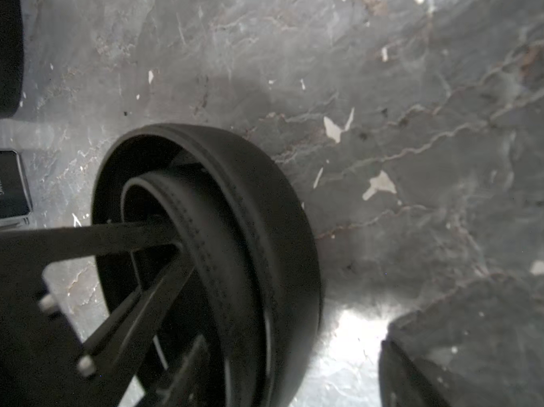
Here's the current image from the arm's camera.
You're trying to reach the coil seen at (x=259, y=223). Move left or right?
Left
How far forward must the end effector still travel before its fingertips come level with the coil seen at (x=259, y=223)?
Roughly 1.2 centimetres
